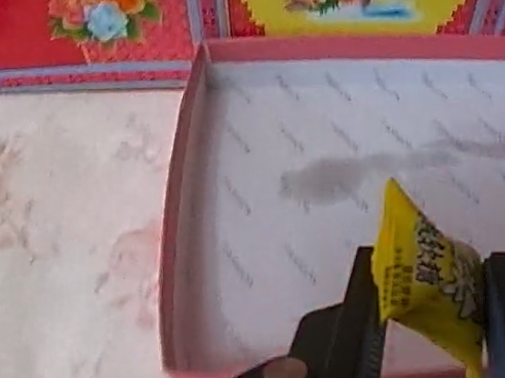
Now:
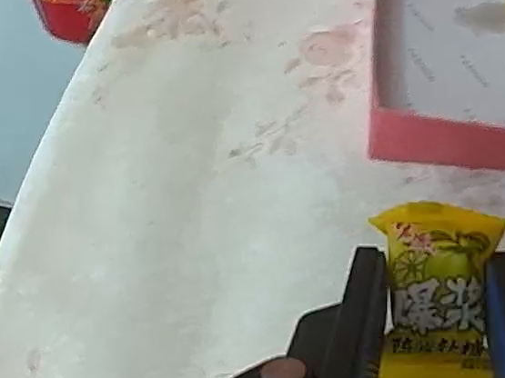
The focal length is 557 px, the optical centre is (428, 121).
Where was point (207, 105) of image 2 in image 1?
[23, 341]
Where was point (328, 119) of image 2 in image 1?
[141, 351]
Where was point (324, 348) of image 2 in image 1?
on the gripper
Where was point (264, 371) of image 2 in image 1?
on the gripper
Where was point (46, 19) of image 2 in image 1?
out of view
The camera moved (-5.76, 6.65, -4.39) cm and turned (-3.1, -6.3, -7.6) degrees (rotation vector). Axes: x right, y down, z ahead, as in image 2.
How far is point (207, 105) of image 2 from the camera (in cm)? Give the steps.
Same point in image 1: (23, 341)
Lens distortion: too large to triangulate
Depth by eye ≈ 23.8 cm
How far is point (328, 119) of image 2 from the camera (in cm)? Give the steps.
Same point in image 1: (141, 351)
Lens distortion: too large to triangulate
Depth by eye ≈ 24.5 cm
